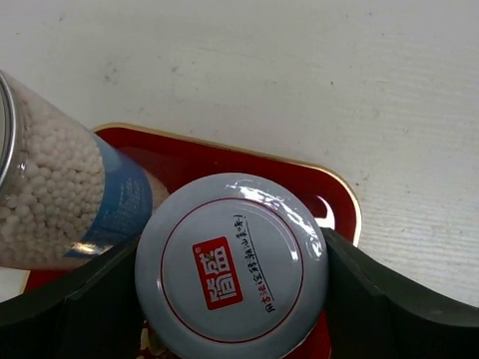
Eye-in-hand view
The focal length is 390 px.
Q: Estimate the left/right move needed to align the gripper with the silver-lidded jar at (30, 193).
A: left 0.050 meters
